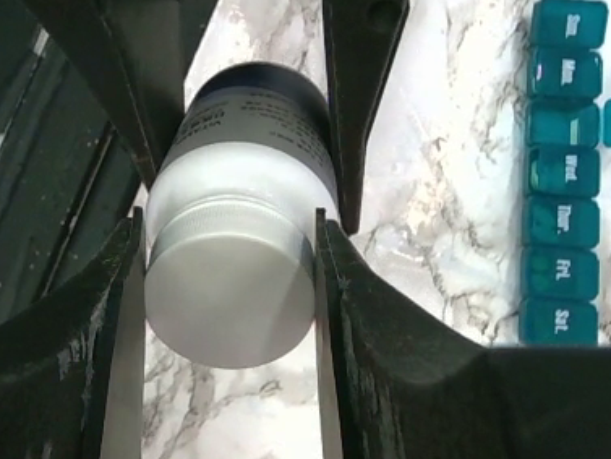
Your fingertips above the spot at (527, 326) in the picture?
Yes
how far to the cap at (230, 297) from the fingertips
About 1.6 centimetres
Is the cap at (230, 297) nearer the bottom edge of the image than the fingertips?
Yes
